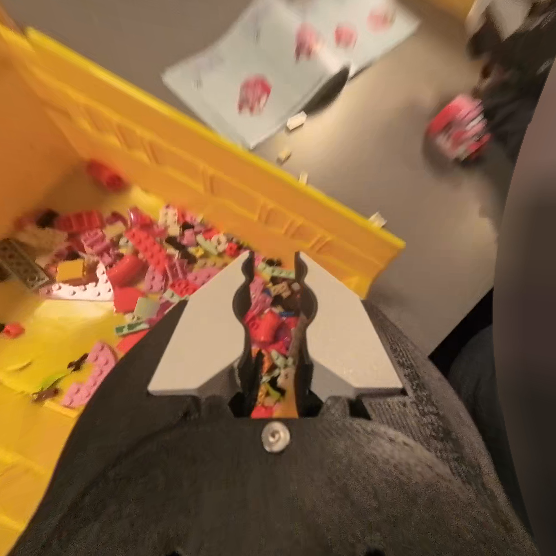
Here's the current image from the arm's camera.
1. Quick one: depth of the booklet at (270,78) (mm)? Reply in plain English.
Its depth is about 275 millimetres.
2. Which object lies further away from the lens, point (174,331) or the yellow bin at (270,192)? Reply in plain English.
The yellow bin at (270,192) is farther.
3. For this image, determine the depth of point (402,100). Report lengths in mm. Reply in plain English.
Depth: 323 millimetres.
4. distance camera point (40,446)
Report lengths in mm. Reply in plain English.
The depth is 137 millimetres.
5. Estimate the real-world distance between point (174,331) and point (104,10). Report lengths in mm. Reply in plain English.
About 394 millimetres apart.
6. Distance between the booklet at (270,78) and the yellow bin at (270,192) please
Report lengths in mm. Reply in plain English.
About 219 millimetres.
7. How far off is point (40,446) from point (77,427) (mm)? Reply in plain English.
139 millimetres
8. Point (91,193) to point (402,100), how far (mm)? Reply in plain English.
Approximately 396 millimetres.
